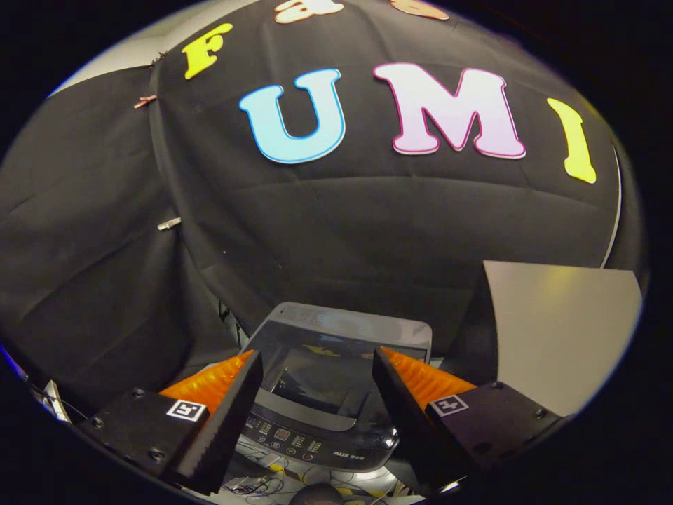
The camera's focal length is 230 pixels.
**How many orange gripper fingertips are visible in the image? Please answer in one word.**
Two

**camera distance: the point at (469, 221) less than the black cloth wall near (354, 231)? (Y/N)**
Y

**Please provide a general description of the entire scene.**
A wide-angle view shows a gripper with orange and black parts in front of a dark appliance that has a control panel. Black fabric hangs behind it, decorated with colorful cut-out letters, and a plain light-colored panel stands to the right. Cables are visible near the bottom of the view.

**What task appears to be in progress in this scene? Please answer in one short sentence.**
The gripper appears to be positioned near a dark appliance, but the specific task is not clear.

